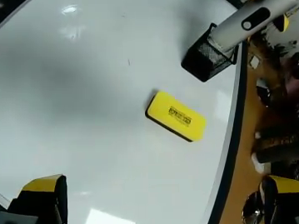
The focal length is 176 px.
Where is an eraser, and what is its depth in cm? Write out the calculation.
Position in the image: (176, 116)
Edges: (151, 101), (204, 133)
Size in pixels = sqrt((204 - 151)^2 + (133 - 101)^2) = 62 px
Actual size: about 11.3 cm
Distance from the camera = focal length * actual size / size in pixels = 176 * 11.3 / 62 = 32.1 cm
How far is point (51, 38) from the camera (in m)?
0.274
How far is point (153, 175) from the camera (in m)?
0.279
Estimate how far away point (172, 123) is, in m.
0.300
